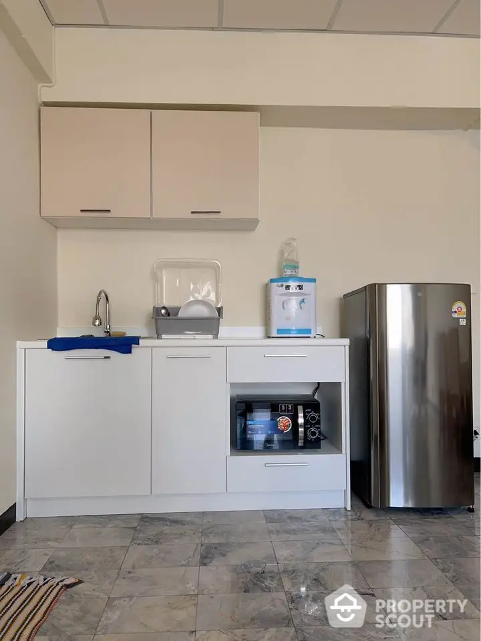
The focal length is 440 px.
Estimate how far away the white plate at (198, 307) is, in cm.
244.7
